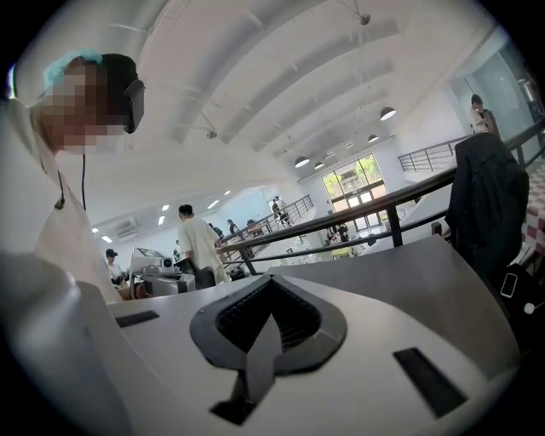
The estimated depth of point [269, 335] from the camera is 0.411m.
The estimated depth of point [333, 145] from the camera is 3.875m.
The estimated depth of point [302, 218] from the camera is 3.995m.
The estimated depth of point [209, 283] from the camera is 0.810m.
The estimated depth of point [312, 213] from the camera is 4.161m.
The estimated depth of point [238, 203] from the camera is 4.140m.
